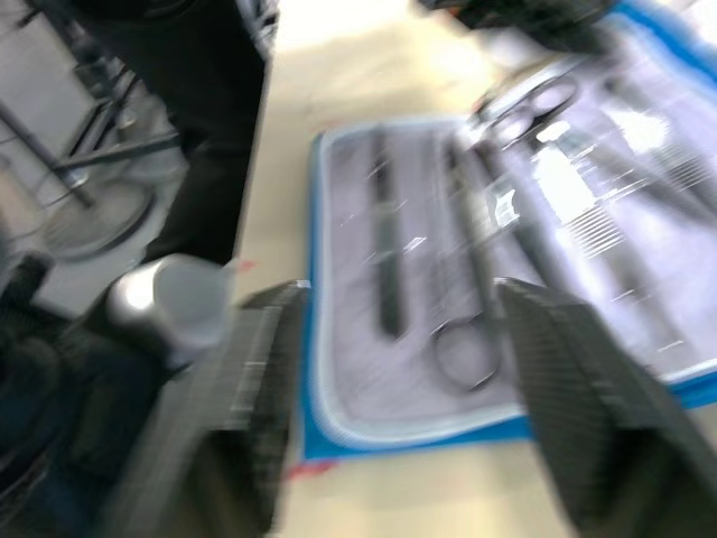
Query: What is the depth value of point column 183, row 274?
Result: About 37.0 cm from the camera.
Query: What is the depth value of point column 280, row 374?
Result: About 7.1 cm from the camera.
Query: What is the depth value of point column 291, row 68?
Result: About 33.5 cm from the camera.
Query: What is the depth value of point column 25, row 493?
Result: About 22.1 cm from the camera.
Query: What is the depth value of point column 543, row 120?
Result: About 21.9 cm from the camera.
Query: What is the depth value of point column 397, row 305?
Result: About 17.1 cm from the camera.
